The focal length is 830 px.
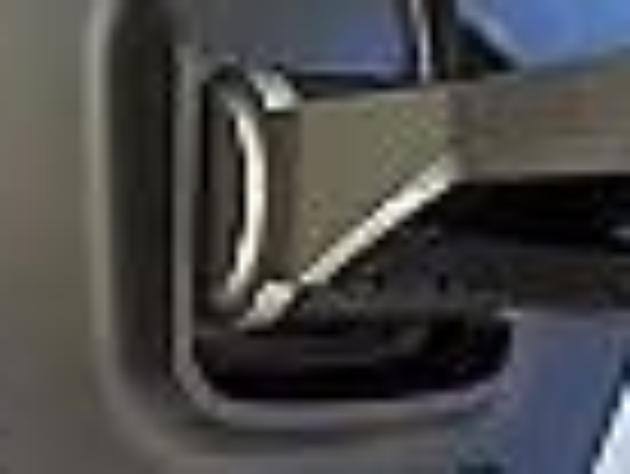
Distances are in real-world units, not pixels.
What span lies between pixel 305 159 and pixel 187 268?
0.267 ft

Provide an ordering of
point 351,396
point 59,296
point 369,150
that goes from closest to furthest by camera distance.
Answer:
point 369,150 → point 59,296 → point 351,396

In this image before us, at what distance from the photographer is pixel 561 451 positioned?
0.543 metres

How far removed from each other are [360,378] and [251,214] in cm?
16.3

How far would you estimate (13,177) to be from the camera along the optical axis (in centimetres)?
38.0

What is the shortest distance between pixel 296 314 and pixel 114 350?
0.303 ft

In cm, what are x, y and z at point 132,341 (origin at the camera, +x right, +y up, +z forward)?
(-8.8, -5.1, 38.9)

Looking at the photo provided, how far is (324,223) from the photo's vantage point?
1.113ft

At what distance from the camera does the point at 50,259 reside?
1.258 ft

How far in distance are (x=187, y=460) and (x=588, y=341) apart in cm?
28.4

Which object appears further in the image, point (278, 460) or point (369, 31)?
point (369, 31)

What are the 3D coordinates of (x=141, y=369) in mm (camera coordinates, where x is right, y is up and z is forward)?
(-84, -64, 390)

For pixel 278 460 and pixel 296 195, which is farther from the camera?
pixel 278 460

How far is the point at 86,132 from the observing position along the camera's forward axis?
0.397 metres

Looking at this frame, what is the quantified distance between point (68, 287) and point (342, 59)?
234 mm

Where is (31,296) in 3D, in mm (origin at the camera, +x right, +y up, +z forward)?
(-134, -28, 378)

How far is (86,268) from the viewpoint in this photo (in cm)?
39.0

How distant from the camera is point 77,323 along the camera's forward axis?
1.265ft

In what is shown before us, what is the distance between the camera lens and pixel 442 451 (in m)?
0.496

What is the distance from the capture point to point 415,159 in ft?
1.023

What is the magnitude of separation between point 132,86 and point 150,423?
16.6cm

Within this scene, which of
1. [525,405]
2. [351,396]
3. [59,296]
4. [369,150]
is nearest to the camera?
[369,150]

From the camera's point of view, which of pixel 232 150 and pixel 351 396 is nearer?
pixel 232 150
